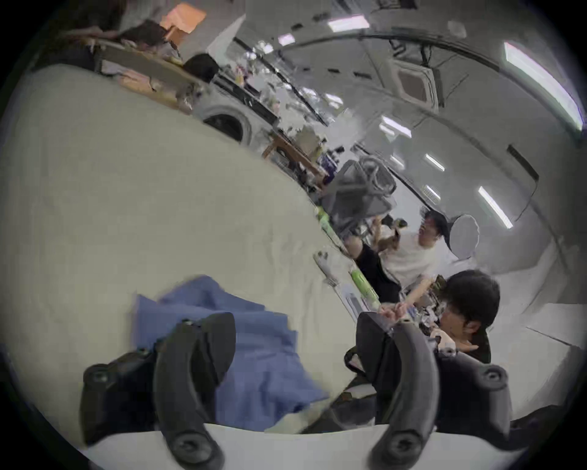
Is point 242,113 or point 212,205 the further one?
point 242,113

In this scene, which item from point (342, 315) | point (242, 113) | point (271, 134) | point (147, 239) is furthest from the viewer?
point (271, 134)

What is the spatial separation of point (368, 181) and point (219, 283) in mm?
1200

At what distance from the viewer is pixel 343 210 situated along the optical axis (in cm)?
126.6

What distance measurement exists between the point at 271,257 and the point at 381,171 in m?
1.121

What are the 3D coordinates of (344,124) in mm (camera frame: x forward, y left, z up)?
(5795, -1978, 4374)

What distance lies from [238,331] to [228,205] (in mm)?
299

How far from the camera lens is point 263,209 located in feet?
1.763

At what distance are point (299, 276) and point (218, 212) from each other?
0.806 feet

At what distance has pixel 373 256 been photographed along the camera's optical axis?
1.296 metres

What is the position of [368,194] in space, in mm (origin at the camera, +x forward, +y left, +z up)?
(1165, -542, 296)

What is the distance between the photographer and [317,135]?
1437 millimetres

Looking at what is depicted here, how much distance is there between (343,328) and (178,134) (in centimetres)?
78.6

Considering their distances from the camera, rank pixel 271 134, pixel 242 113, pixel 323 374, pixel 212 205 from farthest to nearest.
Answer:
pixel 271 134, pixel 242 113, pixel 212 205, pixel 323 374

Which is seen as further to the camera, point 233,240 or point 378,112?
point 378,112

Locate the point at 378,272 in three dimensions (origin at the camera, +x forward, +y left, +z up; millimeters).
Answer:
(1264, -678, -296)

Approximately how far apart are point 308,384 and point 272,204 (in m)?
0.548

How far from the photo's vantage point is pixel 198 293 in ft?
0.654

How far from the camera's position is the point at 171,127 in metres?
0.434

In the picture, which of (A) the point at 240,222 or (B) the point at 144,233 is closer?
(B) the point at 144,233

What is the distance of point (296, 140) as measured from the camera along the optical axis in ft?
4.925

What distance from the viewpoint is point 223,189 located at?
43.6 cm

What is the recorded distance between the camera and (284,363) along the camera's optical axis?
8.61 inches
